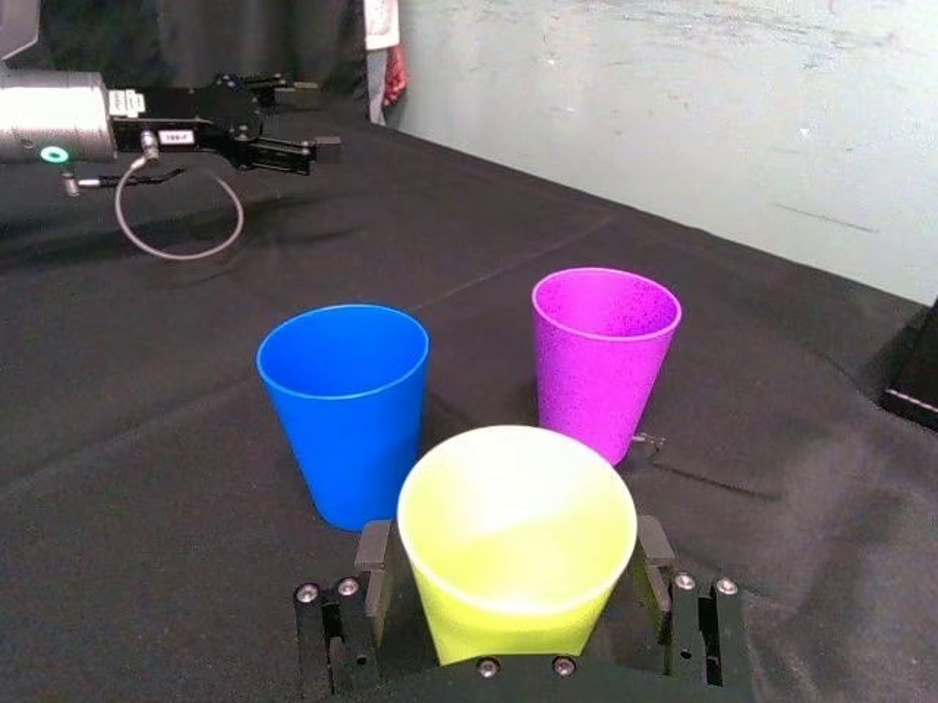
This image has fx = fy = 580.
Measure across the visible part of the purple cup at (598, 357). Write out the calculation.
Real span: about 5.5 cm
Opposite edges: (533, 331), (654, 380)
Apparent span = sqrt((654 - 533)^2 + (380 - 331)^2) = 131 px
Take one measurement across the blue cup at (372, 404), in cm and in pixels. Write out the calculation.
Real span: about 5.4 cm
Opposite edges: (289, 439), (424, 383)
Apparent span = sqrt((424 - 289)^2 + (439 - 383)^2) = 146 px
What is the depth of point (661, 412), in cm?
31.6
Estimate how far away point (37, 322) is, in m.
0.379
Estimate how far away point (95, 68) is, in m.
0.738
